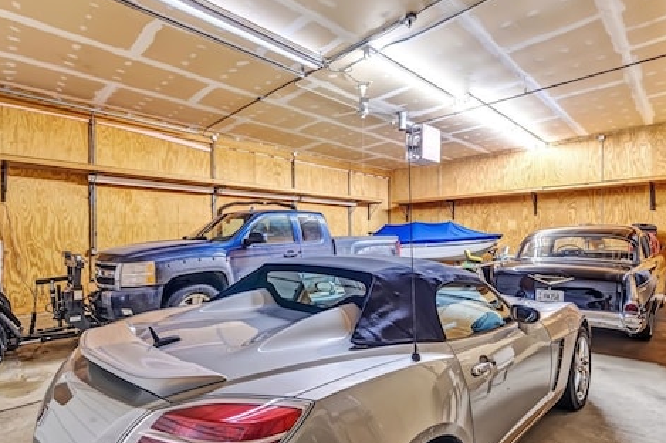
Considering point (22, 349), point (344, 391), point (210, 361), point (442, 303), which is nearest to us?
point (344, 391)

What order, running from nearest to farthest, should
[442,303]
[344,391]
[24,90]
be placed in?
1. [344,391]
2. [442,303]
3. [24,90]

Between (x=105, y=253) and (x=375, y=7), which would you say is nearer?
(x=375, y=7)

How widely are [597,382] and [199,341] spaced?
3.74 metres

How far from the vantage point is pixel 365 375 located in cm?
124

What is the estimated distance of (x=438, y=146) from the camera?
830 centimetres

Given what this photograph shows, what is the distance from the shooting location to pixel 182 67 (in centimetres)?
542

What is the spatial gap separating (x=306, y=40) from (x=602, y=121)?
265 inches

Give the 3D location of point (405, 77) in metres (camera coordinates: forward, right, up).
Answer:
(5.75, 1.07, 2.11)

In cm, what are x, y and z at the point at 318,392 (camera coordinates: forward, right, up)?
(110, -4, -50)

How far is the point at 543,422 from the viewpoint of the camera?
8.85 ft

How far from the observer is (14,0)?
397 centimetres

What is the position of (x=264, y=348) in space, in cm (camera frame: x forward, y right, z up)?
(142, -26, -48)

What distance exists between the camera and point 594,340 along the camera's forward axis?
4972 mm

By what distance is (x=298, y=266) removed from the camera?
2.18m

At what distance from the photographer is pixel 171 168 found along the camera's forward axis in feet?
26.2

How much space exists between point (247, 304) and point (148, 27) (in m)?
3.80

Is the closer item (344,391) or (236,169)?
(344,391)

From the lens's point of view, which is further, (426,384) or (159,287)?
(159,287)

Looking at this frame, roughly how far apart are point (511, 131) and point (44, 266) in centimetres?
952

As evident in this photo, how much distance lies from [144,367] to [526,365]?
1935 millimetres

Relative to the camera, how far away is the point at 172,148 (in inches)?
317

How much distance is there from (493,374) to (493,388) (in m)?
0.06
